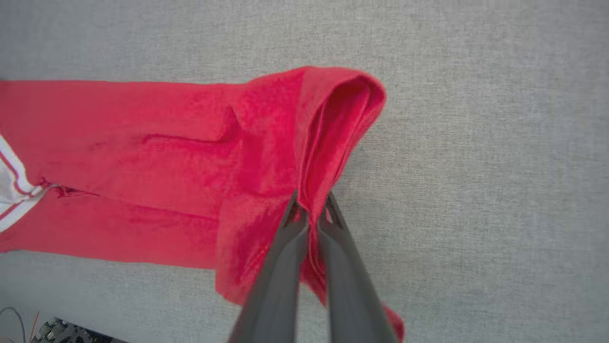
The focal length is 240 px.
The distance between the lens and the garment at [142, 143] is 0.178 m.
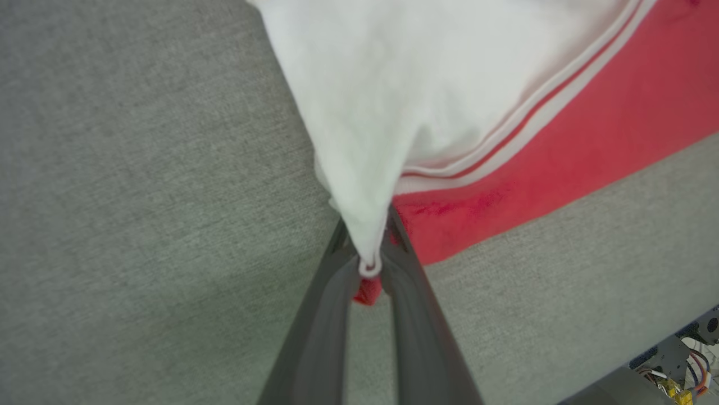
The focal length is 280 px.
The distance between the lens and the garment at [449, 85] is 0.092 m.
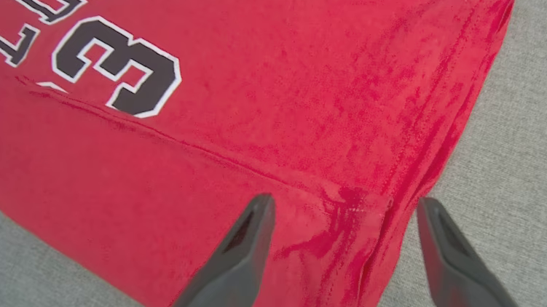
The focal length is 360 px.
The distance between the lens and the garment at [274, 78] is 0.201 m.
